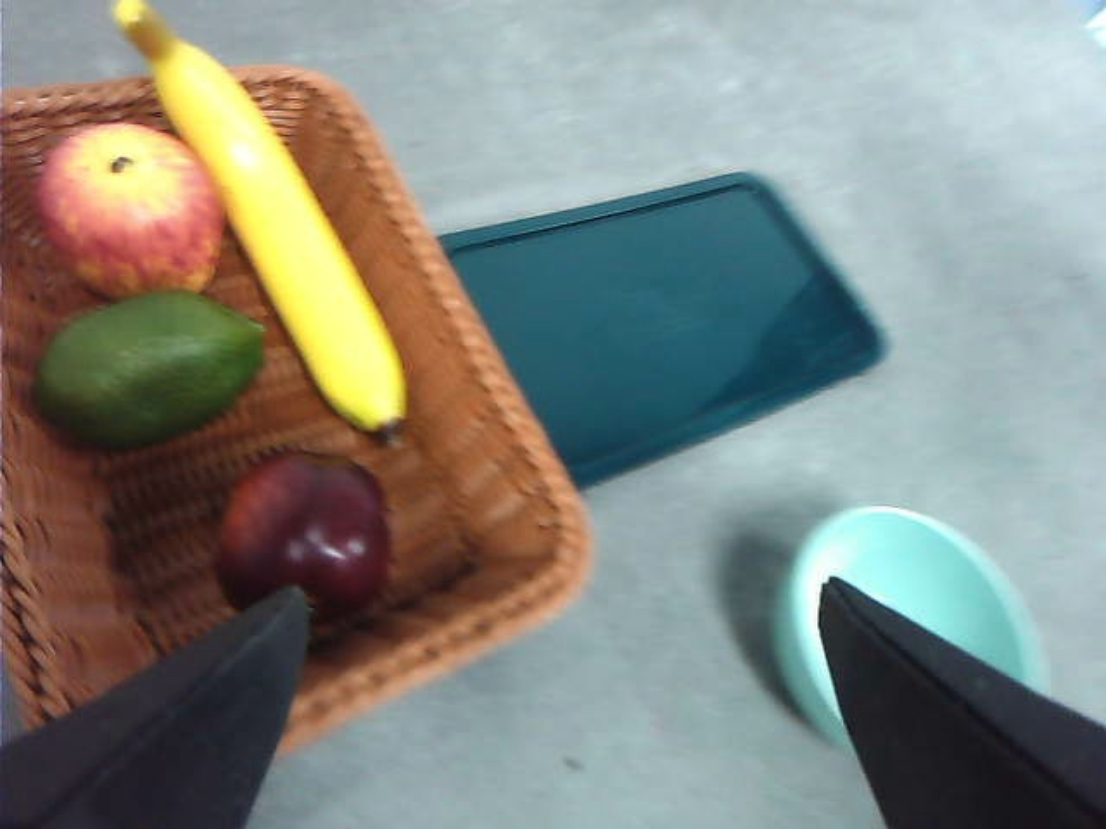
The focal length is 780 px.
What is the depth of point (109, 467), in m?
0.325
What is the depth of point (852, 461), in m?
0.458
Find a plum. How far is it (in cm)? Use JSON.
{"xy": [306, 529], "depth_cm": 28.5}
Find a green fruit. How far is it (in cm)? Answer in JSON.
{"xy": [147, 365], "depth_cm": 30.1}
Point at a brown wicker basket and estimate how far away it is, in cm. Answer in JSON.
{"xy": [500, 467], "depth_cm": 33.5}
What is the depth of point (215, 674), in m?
0.095
